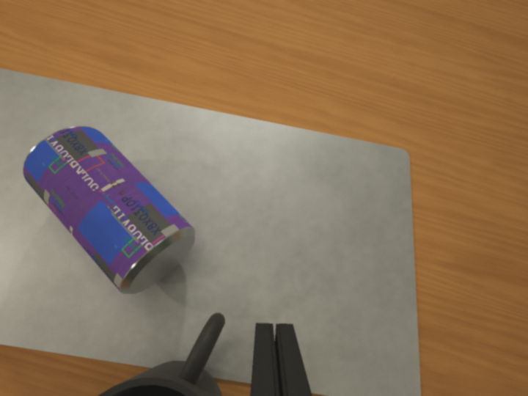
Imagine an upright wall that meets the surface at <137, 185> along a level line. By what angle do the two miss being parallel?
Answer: 47 deg.
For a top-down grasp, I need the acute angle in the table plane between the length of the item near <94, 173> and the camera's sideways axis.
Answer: 44 deg.
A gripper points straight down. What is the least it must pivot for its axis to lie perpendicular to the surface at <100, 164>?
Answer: 22 deg.
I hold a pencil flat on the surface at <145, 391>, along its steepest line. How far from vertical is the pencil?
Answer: 90 deg.
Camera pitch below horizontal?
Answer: 66 deg.
